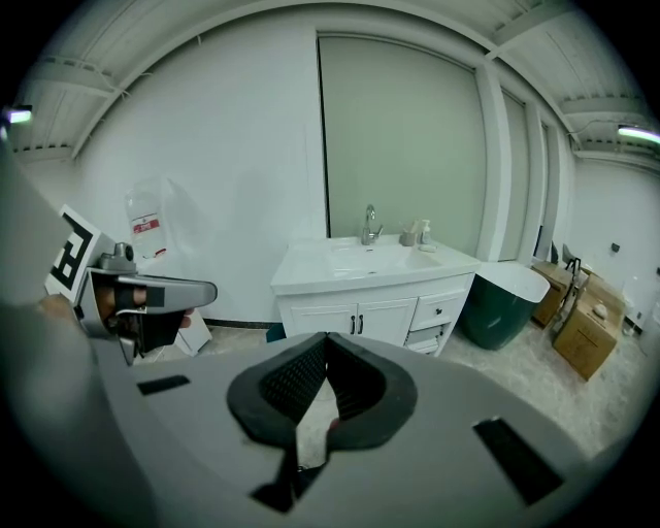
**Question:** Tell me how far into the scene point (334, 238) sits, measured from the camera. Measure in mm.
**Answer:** 1048 mm.

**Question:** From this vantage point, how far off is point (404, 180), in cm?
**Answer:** 106.7 cm.

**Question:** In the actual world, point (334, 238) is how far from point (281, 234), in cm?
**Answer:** 36.5 cm.

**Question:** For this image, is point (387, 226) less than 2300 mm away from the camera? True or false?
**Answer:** True.

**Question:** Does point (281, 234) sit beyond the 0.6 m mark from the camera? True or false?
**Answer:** True.

